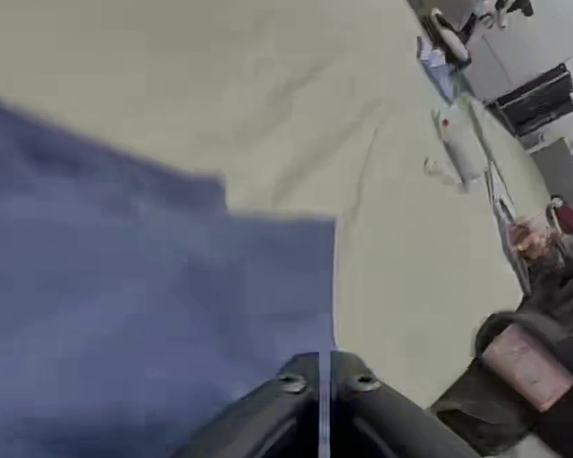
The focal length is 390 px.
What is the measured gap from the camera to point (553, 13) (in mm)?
3185

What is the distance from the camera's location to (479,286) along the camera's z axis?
0.465m

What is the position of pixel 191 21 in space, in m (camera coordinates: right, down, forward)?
(-0.070, -0.145, 0.244)

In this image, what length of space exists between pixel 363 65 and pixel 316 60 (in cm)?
12.0

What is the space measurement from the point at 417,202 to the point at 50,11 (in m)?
0.375

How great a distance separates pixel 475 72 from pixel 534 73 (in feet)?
2.488

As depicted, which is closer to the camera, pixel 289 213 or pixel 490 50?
pixel 289 213

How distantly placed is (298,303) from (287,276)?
0.053 feet

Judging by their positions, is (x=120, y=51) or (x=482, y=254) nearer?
(x=120, y=51)

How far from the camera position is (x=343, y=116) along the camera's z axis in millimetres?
353

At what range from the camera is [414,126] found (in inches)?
19.48

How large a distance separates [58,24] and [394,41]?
0.598 m

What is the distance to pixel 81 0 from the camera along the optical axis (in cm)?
17.8

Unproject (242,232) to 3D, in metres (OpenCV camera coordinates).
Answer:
(-0.024, 0.002, 0.210)

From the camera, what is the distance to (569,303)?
67.1 centimetres

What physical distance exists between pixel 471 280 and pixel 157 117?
413 millimetres

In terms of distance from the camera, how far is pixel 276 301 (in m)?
0.201

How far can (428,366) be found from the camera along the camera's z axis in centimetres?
30.7

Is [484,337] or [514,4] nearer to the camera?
[484,337]

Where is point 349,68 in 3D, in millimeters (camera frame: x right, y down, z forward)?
(71, -182, 411)

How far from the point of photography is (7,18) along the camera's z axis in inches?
5.58

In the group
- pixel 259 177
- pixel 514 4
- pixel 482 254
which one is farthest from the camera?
pixel 514 4

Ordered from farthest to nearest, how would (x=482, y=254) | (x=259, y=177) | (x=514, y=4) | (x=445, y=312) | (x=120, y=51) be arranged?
(x=514, y=4)
(x=482, y=254)
(x=445, y=312)
(x=259, y=177)
(x=120, y=51)
